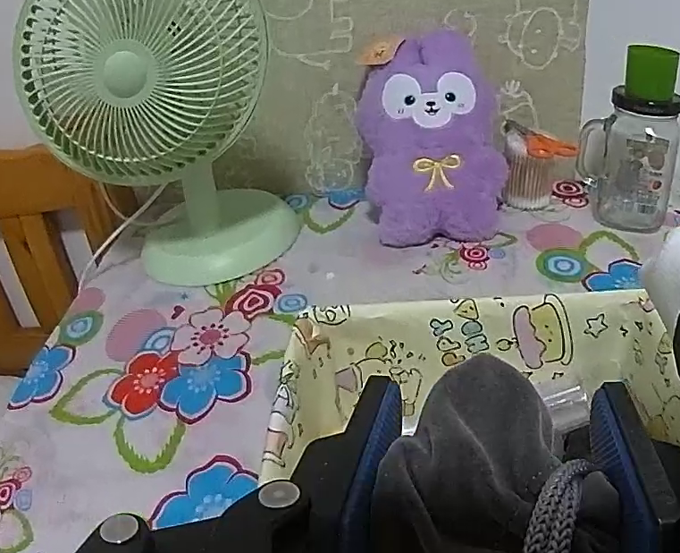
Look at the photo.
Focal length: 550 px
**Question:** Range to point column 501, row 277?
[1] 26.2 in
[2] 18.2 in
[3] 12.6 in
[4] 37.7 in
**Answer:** 2

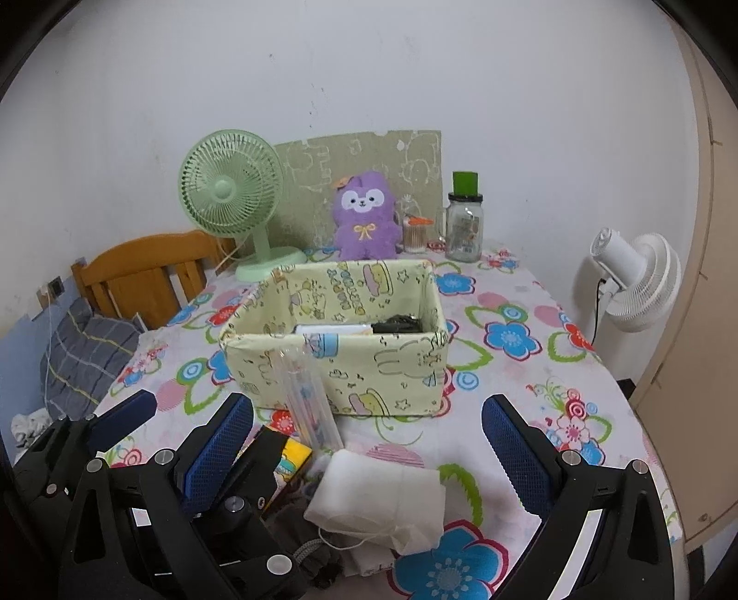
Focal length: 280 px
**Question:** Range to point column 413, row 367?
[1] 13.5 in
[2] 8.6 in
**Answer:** 2

